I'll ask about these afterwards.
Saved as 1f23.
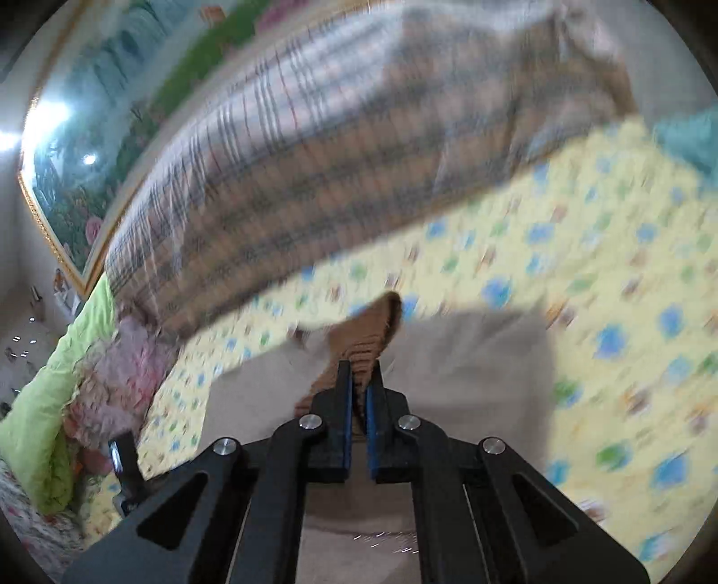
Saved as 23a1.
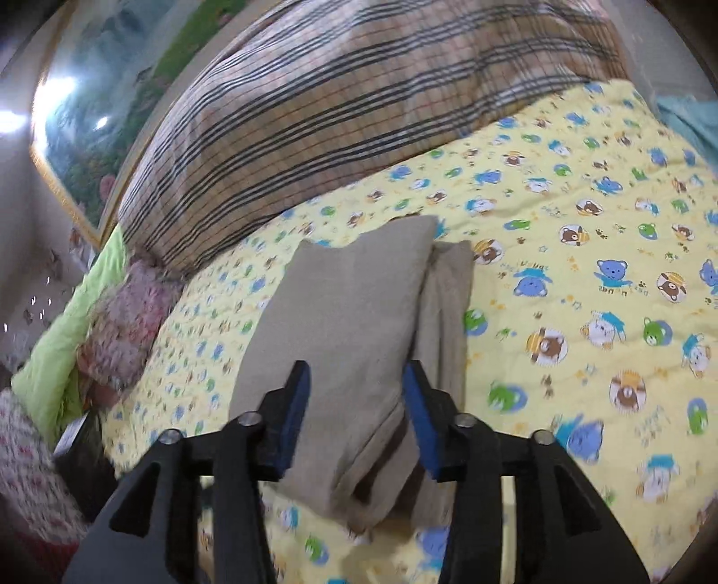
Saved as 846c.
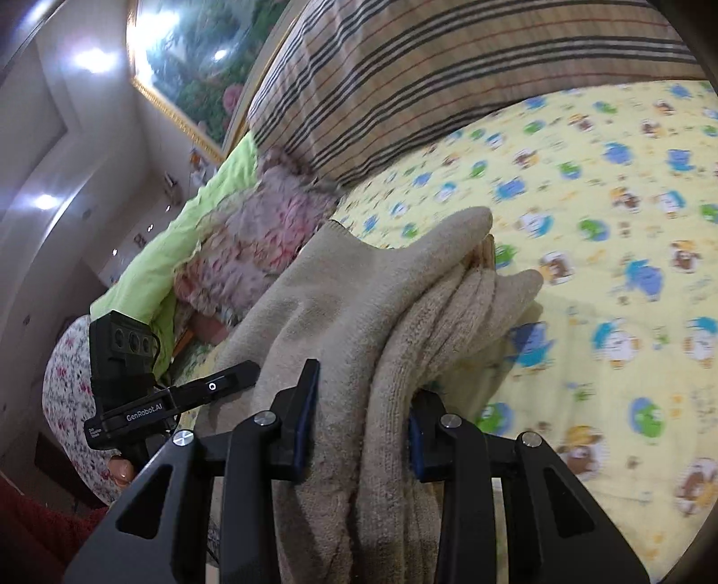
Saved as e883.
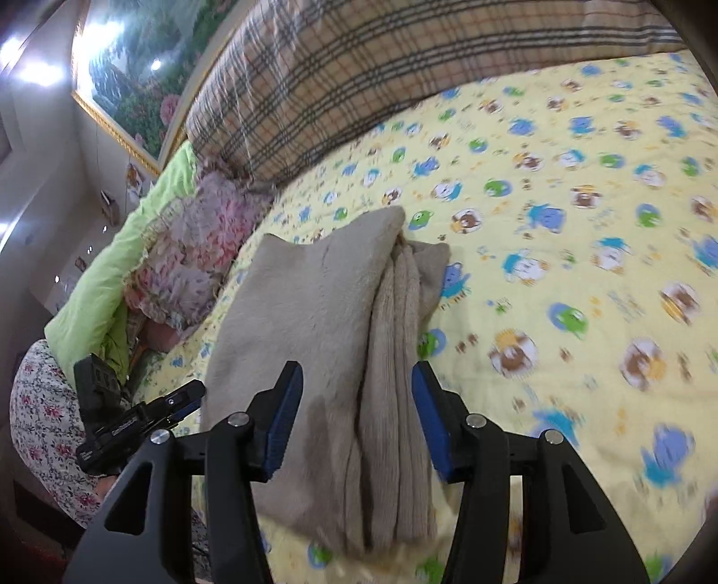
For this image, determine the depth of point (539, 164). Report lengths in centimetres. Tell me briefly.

About 20.9 cm.

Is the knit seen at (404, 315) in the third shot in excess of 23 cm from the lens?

no

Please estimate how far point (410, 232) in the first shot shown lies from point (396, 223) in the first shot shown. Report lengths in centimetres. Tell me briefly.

Approximately 2.9 cm.

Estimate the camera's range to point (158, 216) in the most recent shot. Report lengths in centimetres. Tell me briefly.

The depth is 54.8 cm.

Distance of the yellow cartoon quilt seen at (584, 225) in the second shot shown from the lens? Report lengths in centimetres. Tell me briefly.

19.7 cm from the camera.

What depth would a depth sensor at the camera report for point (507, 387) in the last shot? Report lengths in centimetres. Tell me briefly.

Looks like 14.6 cm.

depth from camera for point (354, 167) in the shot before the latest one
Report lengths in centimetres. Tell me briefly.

The depth is 54.6 cm.

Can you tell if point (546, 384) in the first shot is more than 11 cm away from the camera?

yes

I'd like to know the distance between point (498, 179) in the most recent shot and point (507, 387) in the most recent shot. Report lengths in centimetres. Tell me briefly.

approx 19.9 cm

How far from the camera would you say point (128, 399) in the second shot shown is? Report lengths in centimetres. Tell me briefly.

55.0 cm or so.

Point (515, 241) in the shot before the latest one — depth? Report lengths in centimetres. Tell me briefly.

Point (515, 241) in the shot before the latest one sits about 20.8 cm away.

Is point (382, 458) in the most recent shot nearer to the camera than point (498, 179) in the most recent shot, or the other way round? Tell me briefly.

Point (382, 458) in the most recent shot, it seems.

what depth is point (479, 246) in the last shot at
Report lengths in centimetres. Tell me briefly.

Close to 21.4 cm.

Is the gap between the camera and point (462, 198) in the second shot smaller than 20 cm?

no

